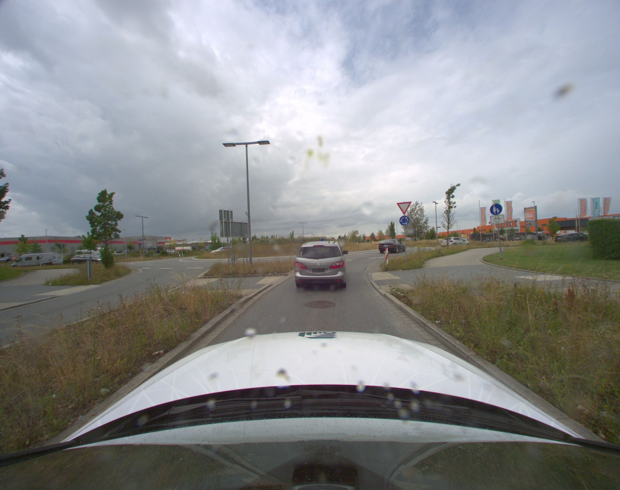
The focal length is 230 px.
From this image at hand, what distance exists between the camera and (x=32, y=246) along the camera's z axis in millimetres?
61927

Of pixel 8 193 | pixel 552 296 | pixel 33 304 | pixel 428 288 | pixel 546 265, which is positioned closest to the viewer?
pixel 552 296

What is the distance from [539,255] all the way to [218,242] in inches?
2481

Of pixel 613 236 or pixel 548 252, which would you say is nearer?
pixel 613 236

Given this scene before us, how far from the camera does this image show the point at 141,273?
15.4m

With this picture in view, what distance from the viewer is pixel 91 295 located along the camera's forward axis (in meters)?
8.57

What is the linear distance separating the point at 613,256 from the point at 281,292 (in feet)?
44.3

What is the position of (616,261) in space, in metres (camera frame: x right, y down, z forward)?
(11.50, 0.67, 8.83)

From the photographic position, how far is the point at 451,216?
2153cm

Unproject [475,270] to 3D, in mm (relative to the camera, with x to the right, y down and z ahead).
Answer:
(6555, 1089, 9413)

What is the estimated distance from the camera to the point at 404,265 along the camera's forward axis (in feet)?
37.5

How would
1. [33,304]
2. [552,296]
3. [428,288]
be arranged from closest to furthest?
[552,296]
[428,288]
[33,304]

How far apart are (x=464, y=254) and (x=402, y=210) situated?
7.37 m

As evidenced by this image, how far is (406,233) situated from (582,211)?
39.0 meters

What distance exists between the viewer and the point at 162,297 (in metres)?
4.97

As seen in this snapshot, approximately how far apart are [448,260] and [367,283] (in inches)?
312

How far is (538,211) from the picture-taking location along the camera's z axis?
45.4 m

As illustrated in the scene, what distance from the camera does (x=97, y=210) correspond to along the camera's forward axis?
1741 cm

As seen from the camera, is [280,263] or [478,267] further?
[280,263]

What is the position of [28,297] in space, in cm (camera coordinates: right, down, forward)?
(-1081, 199, 877)

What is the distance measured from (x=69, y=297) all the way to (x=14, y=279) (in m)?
9.45

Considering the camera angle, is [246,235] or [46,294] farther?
[246,235]

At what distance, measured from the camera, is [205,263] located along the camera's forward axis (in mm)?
20985
